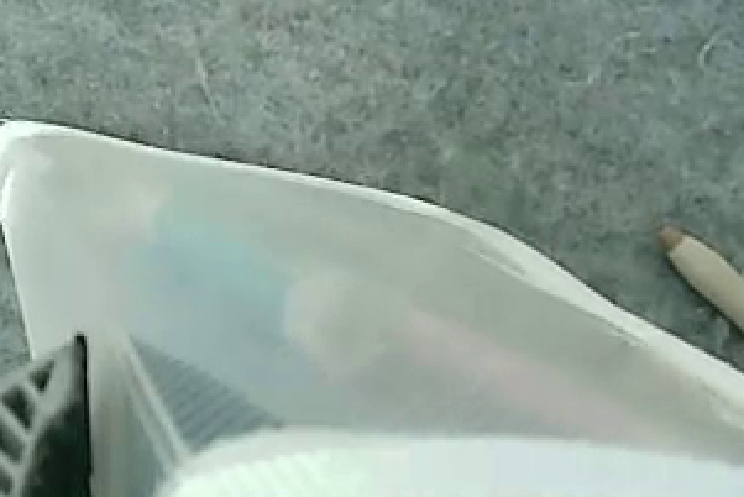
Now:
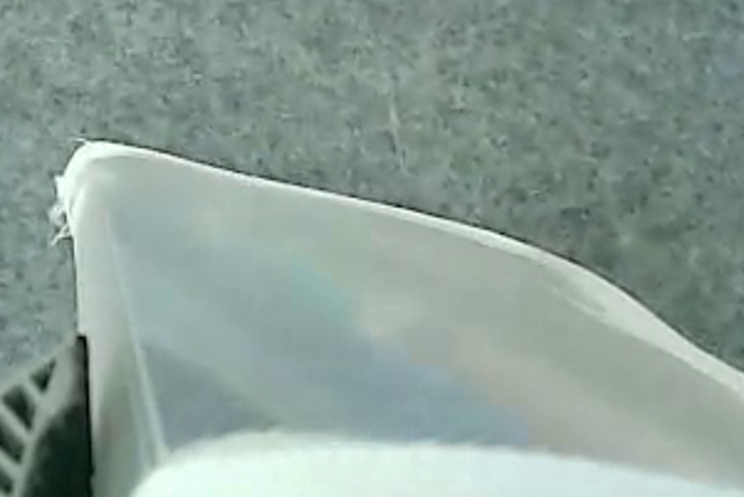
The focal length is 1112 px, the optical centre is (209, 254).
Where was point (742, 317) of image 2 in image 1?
[570, 213]
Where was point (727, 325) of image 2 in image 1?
[557, 223]
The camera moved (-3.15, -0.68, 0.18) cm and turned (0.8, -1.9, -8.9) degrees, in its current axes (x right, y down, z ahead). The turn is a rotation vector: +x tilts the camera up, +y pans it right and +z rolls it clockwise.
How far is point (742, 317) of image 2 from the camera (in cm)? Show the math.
Match in image 1: (570, 213)
Lens distortion: small
Without the rotation = (570, 213) rotated by (-0.8, 1.9, 8.9) degrees = (612, 288)
Shift in x = 612 − 742 = -130 px
Pixels from centre = 612 − 209 = 403 px
Depth = (focal length × move right − pixels from centre × move ahead) / shift = (1112 × (-3.15) − 403 × 0.18) / (-130) = (-3502.8 − 72.54) / (-130) = -3575.34 / (-130) = 27.5 cm
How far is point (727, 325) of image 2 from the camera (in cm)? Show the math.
Match in image 1: (557, 223)
Lens distortion: small
Without the rotation = (557, 223) rotated by (-0.8, 1.9, 8.9) degrees = (597, 296)
Shift in x = 597 − 727 = -130 px
Pixels from centre = 597 − 209 = 388 px
Depth = (focal length × move right − pixels from centre × move ahead) / shift = (1112 × (-3.15) − 388 × 0.18) / (-130) = (-3502.8 − 69.84) / (-130) = -3572.64 / (-130) = 27.5 cm
